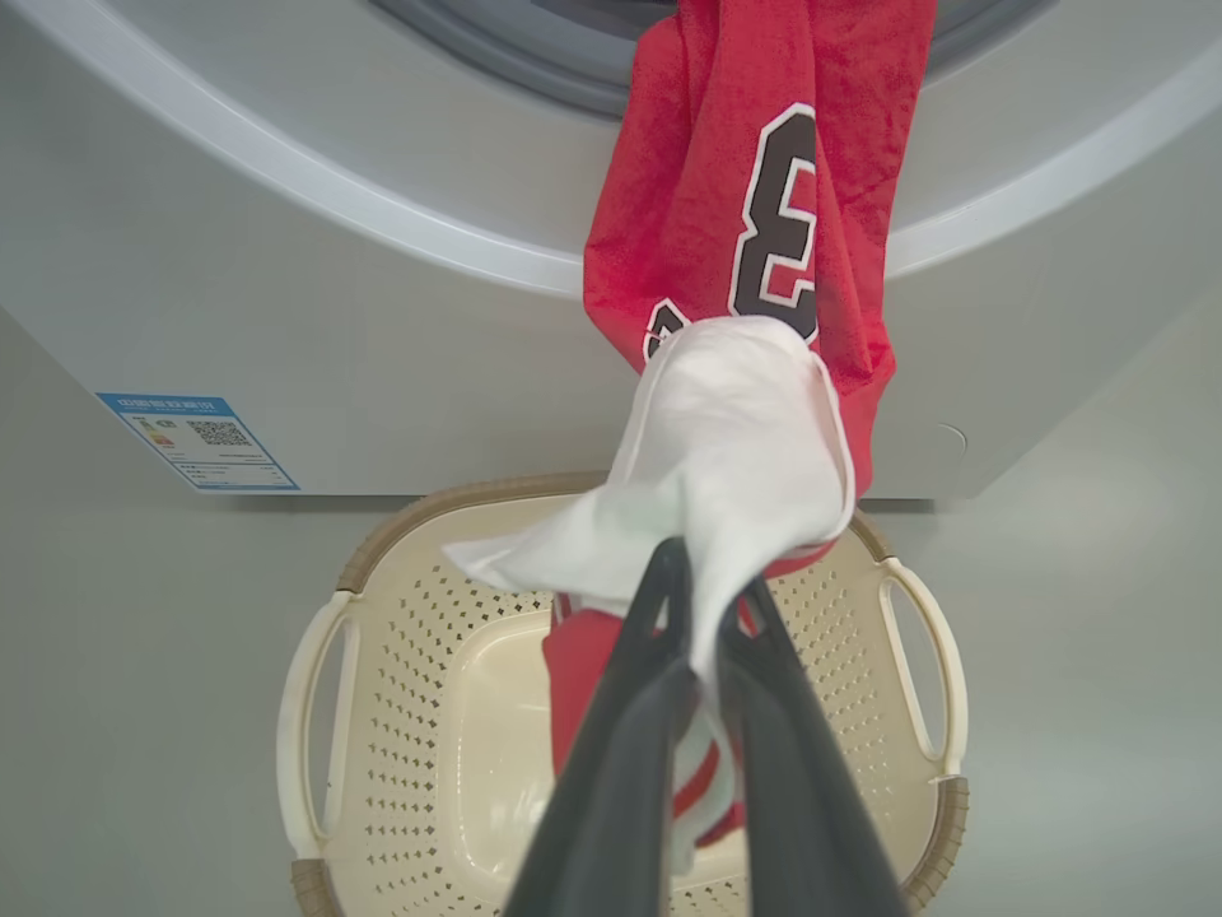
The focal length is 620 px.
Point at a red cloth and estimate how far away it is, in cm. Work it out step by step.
Position in the image: (741, 220)
Edge pixels: (597, 211), (884, 245)
Size in the image = √((884 - 597)² + (245 - 211)²) = 289 px
Actual size ≈ 9.7 cm
Depth = focal length × actual size / size in the image = 620 × 9.7 / 289 = 20.8 cm
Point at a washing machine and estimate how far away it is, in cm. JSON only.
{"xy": [271, 186], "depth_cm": 19.0}
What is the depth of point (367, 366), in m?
0.278
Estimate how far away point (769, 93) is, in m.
0.177
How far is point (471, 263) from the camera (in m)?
0.227
